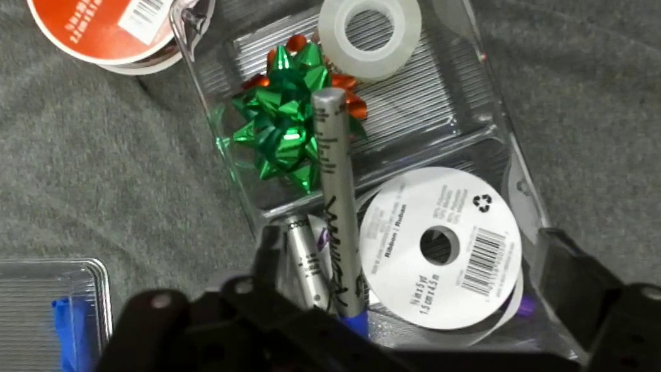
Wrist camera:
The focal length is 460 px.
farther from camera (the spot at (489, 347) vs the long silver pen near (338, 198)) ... The spot at (489, 347).
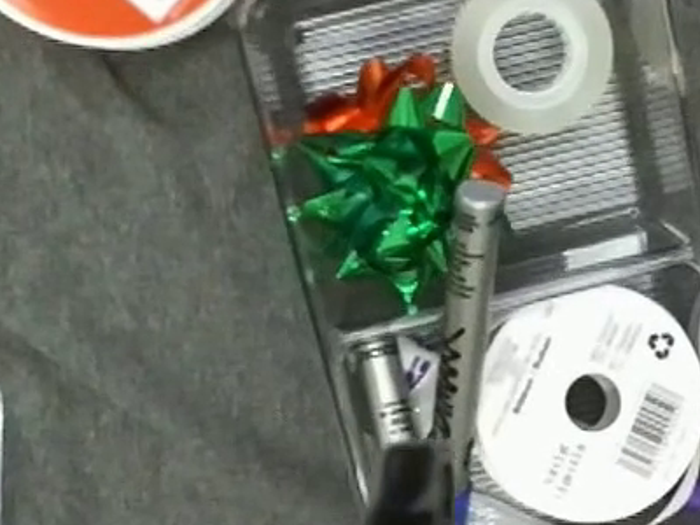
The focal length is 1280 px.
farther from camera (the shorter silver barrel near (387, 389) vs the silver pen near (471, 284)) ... The shorter silver barrel.
